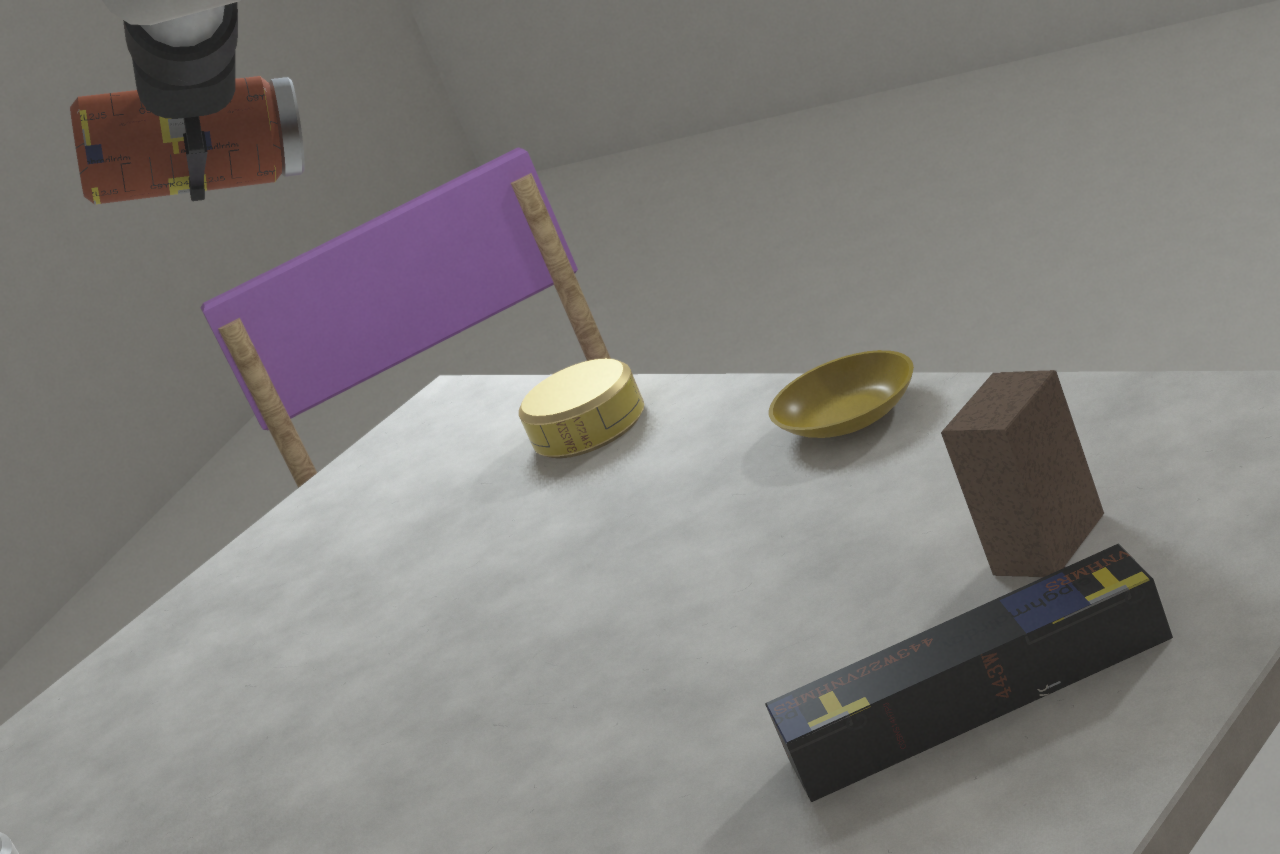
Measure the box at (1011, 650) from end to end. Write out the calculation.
Actual span ≈ 19.5 cm
Edges: (786, 753), (1155, 585)
Span in pixels = sqrt((1155 - 786)^2 + (753 - 585)^2) = 405 px
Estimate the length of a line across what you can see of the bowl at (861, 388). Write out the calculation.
Actual span ≈ 9.5 cm
Edges: (771, 419), (912, 372)
Span in pixels = sqrt((912 - 771)^2 + (419 - 372)^2) = 149 px
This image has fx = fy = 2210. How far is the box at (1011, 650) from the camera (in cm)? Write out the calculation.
Depth = focal length * actual span / span in pixels = 2210 * 19.5 / 405 = 106.4 cm
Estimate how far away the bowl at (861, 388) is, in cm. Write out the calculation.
Depth = focal length * actual span / span in pixels = 2210 * 9.5 / 149 = 140.9 cm
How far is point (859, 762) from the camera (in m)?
1.06
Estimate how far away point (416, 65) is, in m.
5.47
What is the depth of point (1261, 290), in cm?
349.2
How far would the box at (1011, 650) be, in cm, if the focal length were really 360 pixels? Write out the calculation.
Depth = focal length * actual span / span in pixels = 360 * 19.5 / 405 = 17.3 cm
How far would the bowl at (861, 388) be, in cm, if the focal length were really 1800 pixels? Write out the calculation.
Depth = focal length * actual span / span in pixels = 1800 * 9.5 / 149 = 114.8 cm
